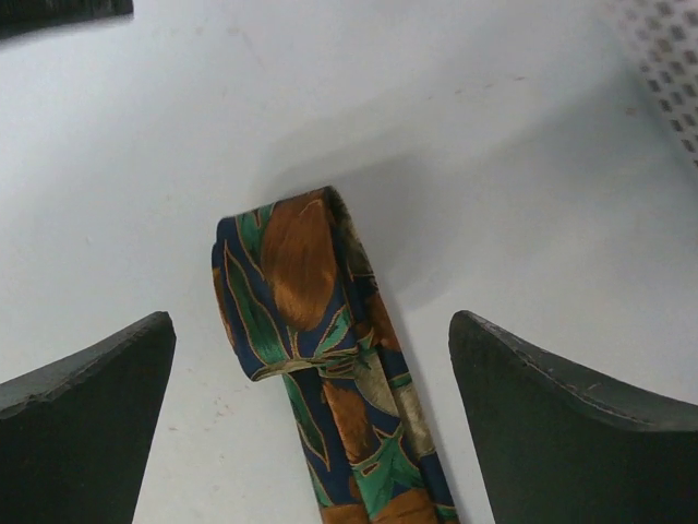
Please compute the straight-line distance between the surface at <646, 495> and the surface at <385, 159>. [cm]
20.7 centimeters
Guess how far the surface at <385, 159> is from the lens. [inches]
9.9 inches
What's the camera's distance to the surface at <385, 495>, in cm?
23.8 centimeters
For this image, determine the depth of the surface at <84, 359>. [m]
0.097 meters
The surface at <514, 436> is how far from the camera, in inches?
4.1 inches
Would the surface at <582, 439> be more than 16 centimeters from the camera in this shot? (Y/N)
N
